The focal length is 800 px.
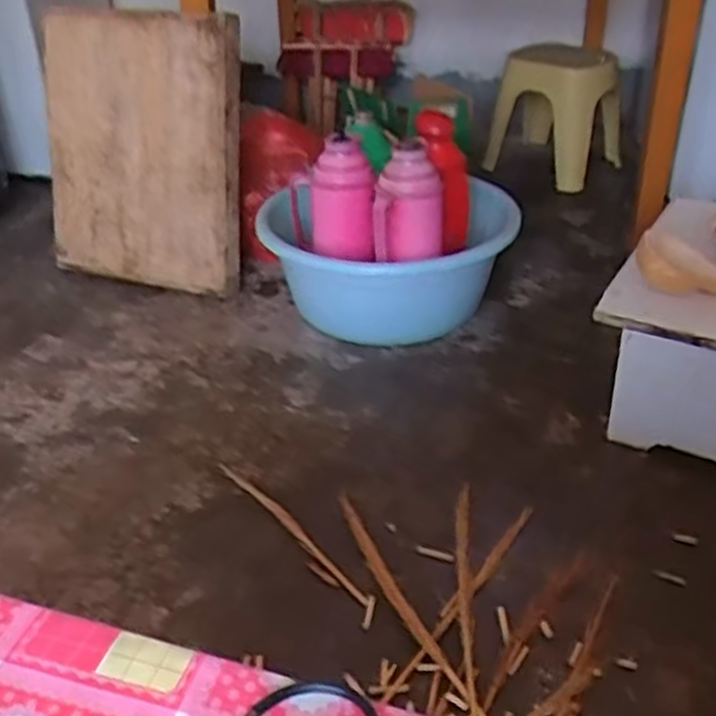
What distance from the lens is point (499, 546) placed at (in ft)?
3.51

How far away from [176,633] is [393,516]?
12.76 inches

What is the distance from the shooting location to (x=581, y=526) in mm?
1095

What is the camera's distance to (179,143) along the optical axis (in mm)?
1601

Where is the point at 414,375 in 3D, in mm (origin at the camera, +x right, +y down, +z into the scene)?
(106, 33, 1506)

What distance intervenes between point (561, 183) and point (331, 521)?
1.66 metres

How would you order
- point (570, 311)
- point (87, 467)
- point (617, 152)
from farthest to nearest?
point (617, 152), point (570, 311), point (87, 467)

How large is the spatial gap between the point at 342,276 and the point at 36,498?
1.982 ft

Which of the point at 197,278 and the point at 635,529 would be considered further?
the point at 197,278

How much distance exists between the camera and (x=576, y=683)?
90.7cm

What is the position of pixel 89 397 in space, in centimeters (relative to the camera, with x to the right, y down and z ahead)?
(-46.9, 6.9, 140.3)

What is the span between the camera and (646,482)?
45.89 inches

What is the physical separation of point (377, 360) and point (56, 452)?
583mm

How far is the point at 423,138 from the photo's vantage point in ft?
4.77

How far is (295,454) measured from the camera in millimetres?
1246

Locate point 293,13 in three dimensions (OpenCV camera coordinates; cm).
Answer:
(-19.6, -104.8, 242.3)

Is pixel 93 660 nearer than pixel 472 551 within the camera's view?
Yes

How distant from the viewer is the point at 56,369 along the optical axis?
1.47 m

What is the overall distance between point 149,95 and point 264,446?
30.37 inches

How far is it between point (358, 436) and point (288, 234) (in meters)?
0.44

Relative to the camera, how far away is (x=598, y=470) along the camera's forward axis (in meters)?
1.18

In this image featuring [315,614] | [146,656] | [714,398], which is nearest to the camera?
[146,656]

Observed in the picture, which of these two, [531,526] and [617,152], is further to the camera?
[617,152]
